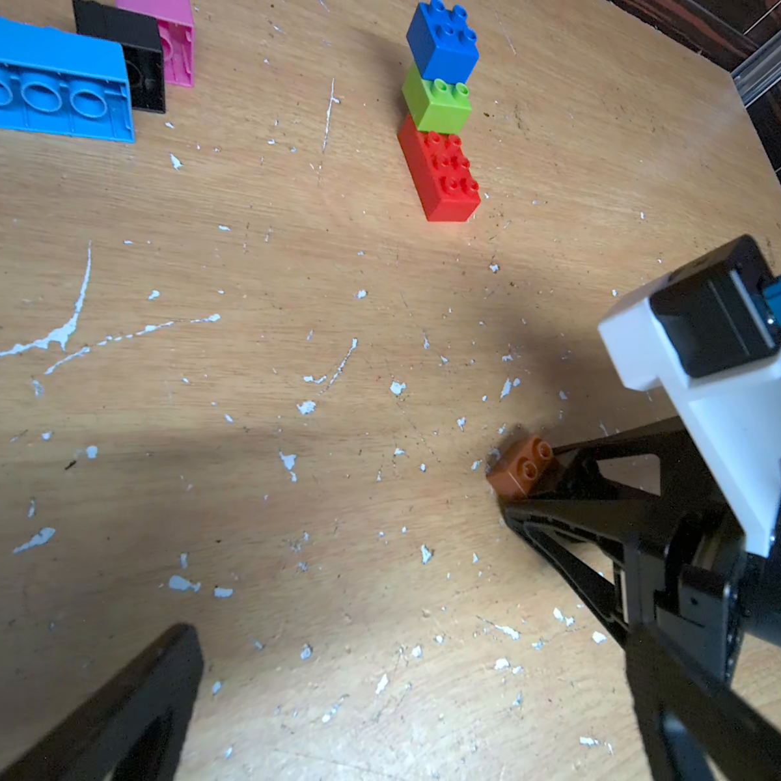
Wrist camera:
(1) To line the hand up with the lime green brick near (438, 101), how far left or right, and how far up or down?
(1) 2.1 centimetres to the left; 11.6 centimetres up
(2) 2.1 centimetres to the right; 11.6 centimetres up
(3) 2.1 centimetres to the left; 11.6 centimetres down
(4) 2.1 centimetres to the right; 11.6 centimetres down
Solution: 2
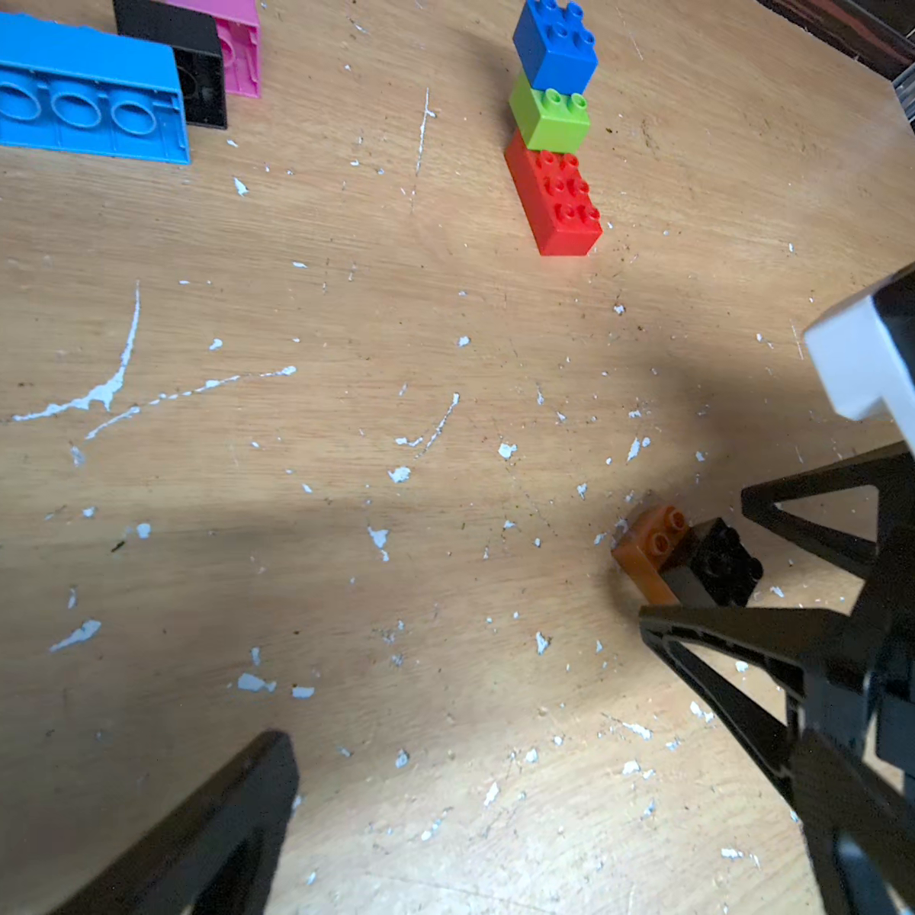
(2) To line the hand up with the lime green brick near (553, 122), how far left or right, and how far up or down?
(1) 1.1 centimetres to the right; 11.5 centimetres down
(2) 1.1 centimetres to the right; 11.5 centimetres up
Solution: 2
